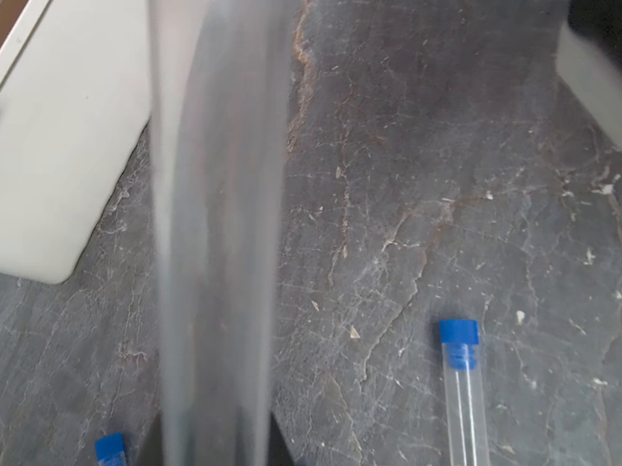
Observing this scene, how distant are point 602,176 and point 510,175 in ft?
0.12

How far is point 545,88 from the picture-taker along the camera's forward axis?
0.26 meters

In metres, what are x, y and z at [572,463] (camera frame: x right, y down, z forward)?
(0.102, 0.087, 0.213)

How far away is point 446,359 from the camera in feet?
0.74

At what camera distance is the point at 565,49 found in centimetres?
13.1

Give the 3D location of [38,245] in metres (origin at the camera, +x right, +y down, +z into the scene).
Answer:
(-0.173, 0.008, 0.242)

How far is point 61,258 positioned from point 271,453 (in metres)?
0.24

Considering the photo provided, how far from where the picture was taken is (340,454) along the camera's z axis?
227 mm

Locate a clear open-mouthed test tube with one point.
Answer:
[216, 143]

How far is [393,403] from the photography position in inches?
9.05

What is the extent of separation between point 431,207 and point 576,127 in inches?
3.12

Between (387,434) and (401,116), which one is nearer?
(387,434)

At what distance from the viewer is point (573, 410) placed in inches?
8.58

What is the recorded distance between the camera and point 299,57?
0.30 meters

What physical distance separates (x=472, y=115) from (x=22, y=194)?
263 mm

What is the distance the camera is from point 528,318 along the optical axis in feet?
0.76

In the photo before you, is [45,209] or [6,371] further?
[6,371]

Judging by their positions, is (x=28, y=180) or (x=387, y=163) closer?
(x=28, y=180)
